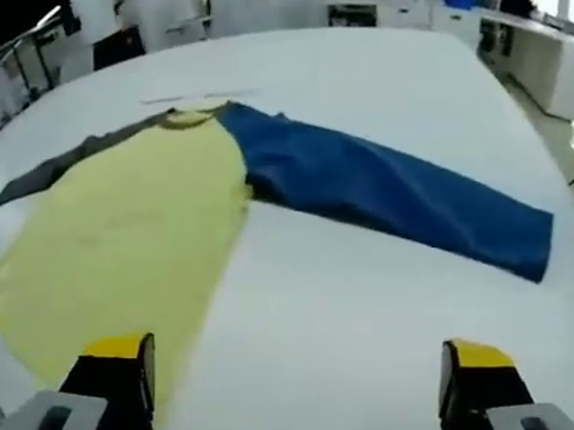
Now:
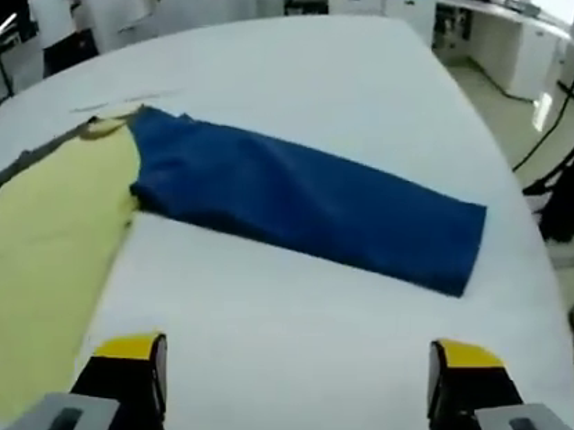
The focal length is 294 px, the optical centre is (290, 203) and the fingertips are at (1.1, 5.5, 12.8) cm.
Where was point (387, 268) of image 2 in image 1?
[486, 259]
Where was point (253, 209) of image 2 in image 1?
[371, 203]
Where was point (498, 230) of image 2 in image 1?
[563, 234]
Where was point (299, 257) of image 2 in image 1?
[419, 248]
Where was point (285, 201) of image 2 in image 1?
[397, 198]
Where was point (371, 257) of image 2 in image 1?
[473, 249]
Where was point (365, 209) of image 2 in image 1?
[463, 209]
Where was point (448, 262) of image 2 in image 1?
[529, 257]
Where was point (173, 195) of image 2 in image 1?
[292, 187]
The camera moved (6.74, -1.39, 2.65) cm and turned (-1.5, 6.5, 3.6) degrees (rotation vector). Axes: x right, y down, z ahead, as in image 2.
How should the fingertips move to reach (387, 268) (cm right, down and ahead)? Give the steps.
Match in image 1: (486, 259)
Lens distortion: too large to triangulate
Depth by eye ≈ 17.5 cm
Right of the camera ≈ 6.2 cm
Down from the camera ≈ 4.1 cm
Offset = (right, down, depth) − fingertips = (6.2, 4.1, 17.5) − (1.1, 5.5, 12.8) = (5.1, -1.4, 4.7) cm
Between the fingers? no
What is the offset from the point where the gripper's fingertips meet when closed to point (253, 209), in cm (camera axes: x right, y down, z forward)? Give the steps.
Match in image 1: (371, 203)
Lens distortion: small
Without the rotation = (371, 203) rotated by (1.5, -6.5, -3.6) degrees = (336, 191)
Shift in x = 336 − 253 = 83 px
Pixels from centre = 336 − 290 = 46 px
Depth = (focal length × move right − pixels from centre × move ahead) ÷ shift = (294 × 6.74 − 46 × 2.65) ÷ 83 = (1981.56 − 121.9) ÷ 83 = 1859.66 ÷ 83 = 22.4 cm
Right of the camera = (x − centre x) × depth ÷ focal length = (253 − 290) × 22.4 ÷ 294 = -2.8 cm
Down from the camera = (y − centre y) × depth ÷ focal length = (209 − 203) × 22.4 ÷ 294 = 0.5 cm
Offset = (right, down, depth) − fingertips = (-2.8, 0.5, 22.4) − (1.1, 5.5, 12.8) = (-3.9, -5.0, 9.6) cm
Between the fingers? no
